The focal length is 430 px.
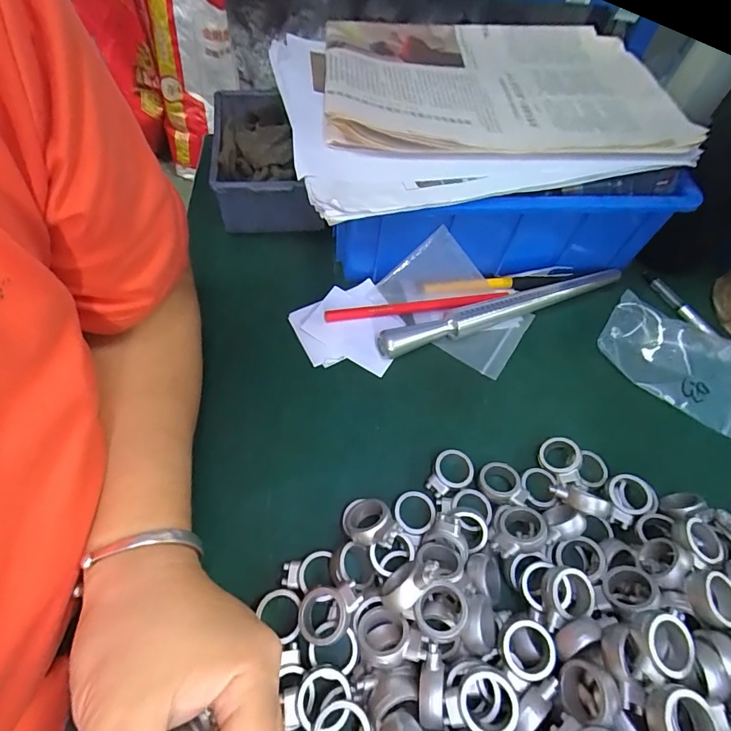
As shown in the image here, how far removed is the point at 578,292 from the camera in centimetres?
37.2

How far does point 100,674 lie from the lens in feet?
0.479

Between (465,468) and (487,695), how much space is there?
0.387ft

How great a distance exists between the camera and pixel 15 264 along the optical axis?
13.7cm

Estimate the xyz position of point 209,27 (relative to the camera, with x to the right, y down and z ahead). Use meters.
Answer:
(-0.634, -1.374, 1.740)

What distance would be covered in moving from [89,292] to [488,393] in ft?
0.848

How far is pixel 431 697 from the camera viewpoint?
19.7 cm

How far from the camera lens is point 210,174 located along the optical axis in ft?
1.127

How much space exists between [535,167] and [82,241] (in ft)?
0.964

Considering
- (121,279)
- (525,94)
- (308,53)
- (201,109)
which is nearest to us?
(121,279)

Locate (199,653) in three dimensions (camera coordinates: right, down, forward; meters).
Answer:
(-0.060, 0.104, 0.155)

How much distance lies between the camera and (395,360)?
32.9cm

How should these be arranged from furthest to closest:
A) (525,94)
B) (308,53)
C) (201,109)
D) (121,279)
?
(201,109) > (308,53) > (525,94) > (121,279)

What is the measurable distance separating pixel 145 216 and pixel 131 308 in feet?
0.153

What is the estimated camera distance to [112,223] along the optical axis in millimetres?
168

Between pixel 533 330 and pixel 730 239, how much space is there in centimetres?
21.2

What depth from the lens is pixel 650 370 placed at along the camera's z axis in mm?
338

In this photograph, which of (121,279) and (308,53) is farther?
(308,53)

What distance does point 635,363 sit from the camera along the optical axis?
1.125ft

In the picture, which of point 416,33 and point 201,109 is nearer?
point 416,33

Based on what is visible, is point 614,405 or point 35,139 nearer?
point 35,139

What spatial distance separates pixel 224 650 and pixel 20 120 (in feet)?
0.622

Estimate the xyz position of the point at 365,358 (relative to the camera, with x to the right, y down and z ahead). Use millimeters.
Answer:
(0, -5, 329)
